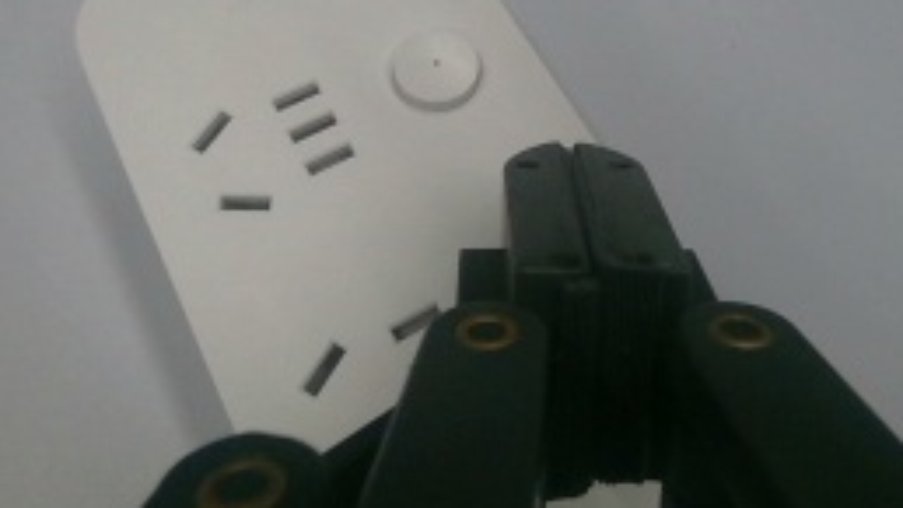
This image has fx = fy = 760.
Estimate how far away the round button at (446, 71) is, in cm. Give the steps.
Real size ≈ 1.4 cm
Edges: (393, 71), (481, 71)
Size in pixels = 481 − 393 = 88 px
Depth = focal length × real size / size in pixels = 760 × 1.4 / 88 = 12.1 cm
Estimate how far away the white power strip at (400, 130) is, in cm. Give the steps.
Real size ≈ 6.7 cm
Edges: (156, 233), (547, 70)
Size in pixels = √((547 − 156)² + (233 − 70)²) = 424 px
Depth = focal length × real size / size in pixels = 760 × 6.7 / 424 = 12.0 cm
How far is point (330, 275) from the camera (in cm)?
11.3
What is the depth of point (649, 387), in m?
0.073
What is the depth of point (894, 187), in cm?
15.9
